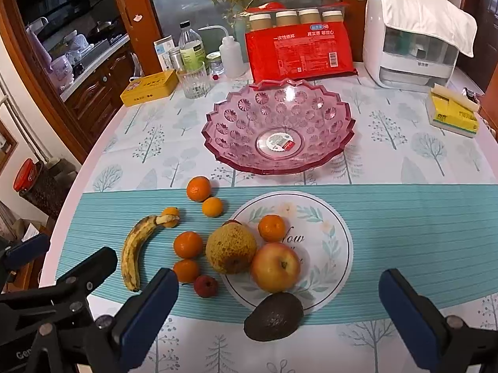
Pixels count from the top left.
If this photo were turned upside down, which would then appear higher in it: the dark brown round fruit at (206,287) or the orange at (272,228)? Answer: the dark brown round fruit
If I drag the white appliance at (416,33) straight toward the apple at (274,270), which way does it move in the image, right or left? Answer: left
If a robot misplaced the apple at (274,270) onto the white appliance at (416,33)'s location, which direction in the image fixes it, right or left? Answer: left
